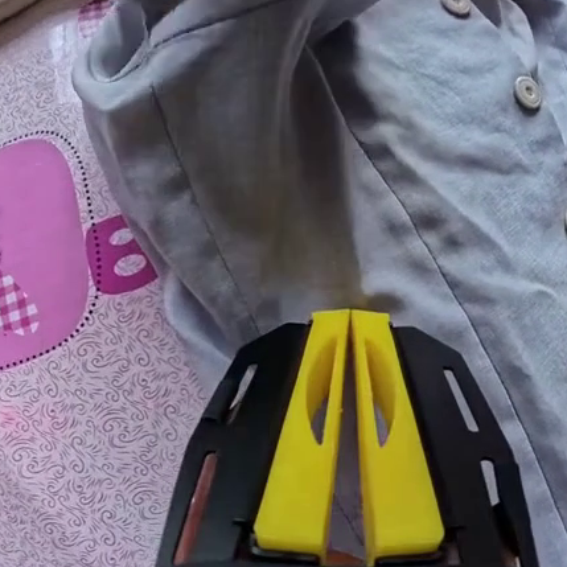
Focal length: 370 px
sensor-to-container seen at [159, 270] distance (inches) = Not in the image
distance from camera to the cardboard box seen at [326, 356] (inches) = No cardboard box visible
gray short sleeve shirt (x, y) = [438, 181]
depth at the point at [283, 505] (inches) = 2.5
